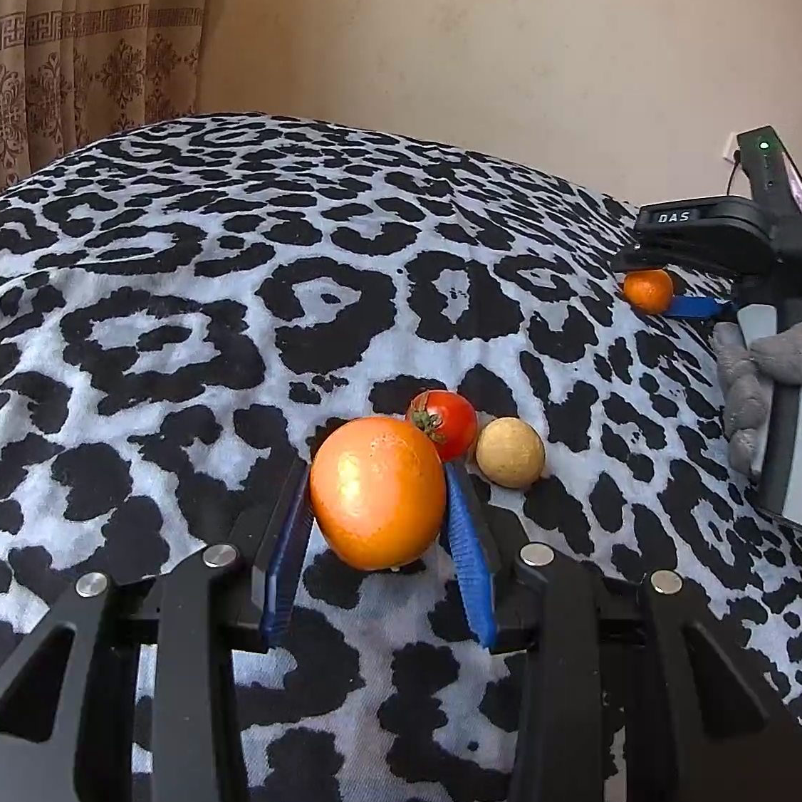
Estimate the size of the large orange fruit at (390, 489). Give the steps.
Physical size ≈ 3.4 cm
Endpoints: (312, 503), (443, 481)
Size in the image = √((443 − 312)² + (503 − 481)²) = 133 px
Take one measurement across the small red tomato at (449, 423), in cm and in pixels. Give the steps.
Physical size ≈ 2.7 cm
Endpoints: (422, 392), (469, 447)
Size in the image = √((469 − 422)² + (447 − 392)²) = 72 px
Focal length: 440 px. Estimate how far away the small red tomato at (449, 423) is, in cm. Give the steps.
Depth = focal length × physical size / size in the image = 440 × 2.7 / 72 = 16.5 cm
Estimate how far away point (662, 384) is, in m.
0.22
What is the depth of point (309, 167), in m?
0.34
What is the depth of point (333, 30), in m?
0.85
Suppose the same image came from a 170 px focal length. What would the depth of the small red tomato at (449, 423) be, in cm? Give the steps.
Depth = focal length × physical size / size in the image = 170 × 2.7 / 72 = 6.4 cm
